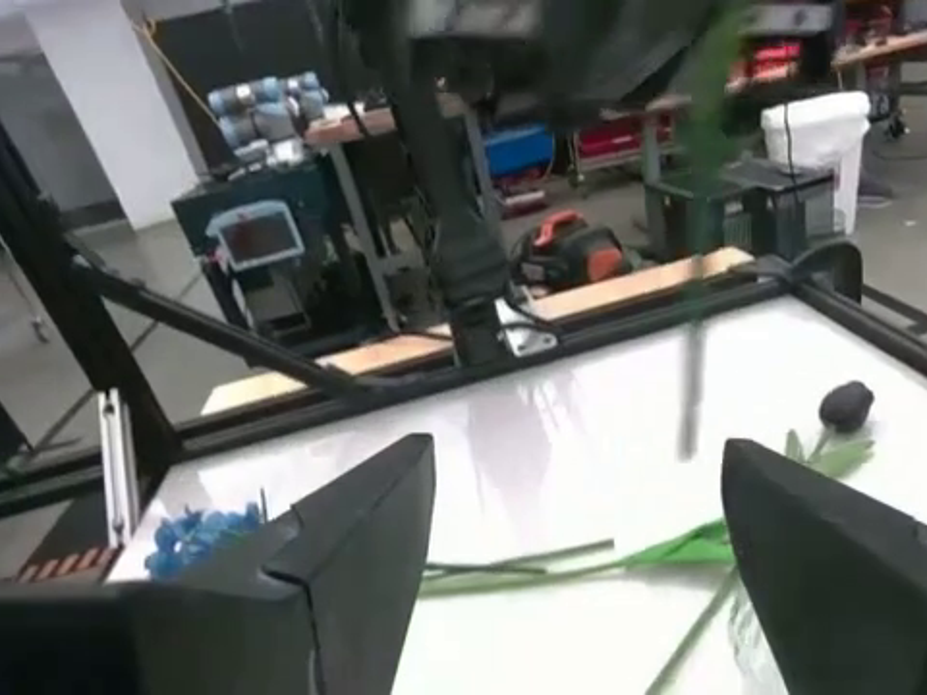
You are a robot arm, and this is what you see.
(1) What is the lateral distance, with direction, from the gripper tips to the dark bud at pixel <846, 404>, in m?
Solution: Should be 0.241 m right.
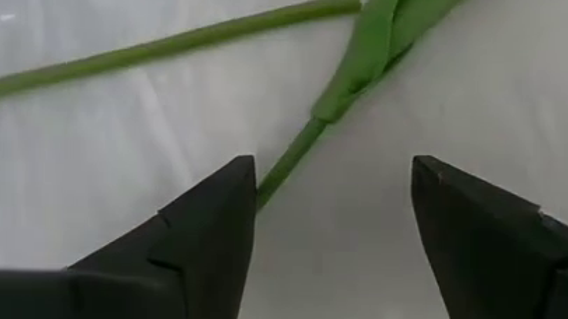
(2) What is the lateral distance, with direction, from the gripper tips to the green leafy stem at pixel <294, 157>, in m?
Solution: Should be 0.010 m left.
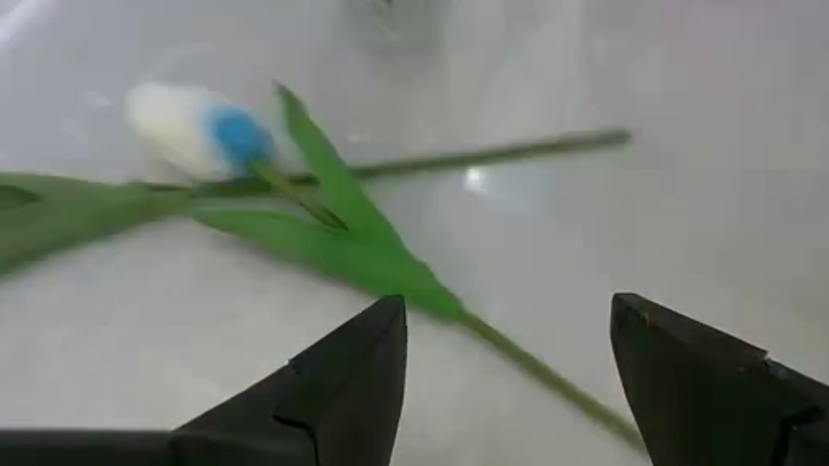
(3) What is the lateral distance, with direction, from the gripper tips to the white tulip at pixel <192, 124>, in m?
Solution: Should be 0.102 m left.
